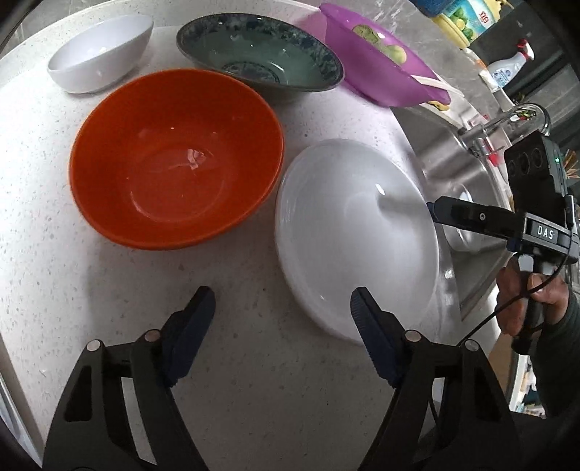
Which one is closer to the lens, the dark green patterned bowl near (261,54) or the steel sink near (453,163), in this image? the dark green patterned bowl
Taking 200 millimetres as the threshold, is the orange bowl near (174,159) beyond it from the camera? no
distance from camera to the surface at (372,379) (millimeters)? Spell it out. one hundred twenty-six millimetres
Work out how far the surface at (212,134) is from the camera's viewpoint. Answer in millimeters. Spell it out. one hundred thirty-four millimetres
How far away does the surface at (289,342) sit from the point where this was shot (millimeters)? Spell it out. one hundred fourteen millimetres
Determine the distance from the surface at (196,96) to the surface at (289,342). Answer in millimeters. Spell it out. one hundred sixty-five millimetres
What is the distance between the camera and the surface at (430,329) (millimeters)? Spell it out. one hundred sixty millimetres
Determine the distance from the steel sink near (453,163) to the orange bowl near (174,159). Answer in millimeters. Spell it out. nine hundred forty millimetres
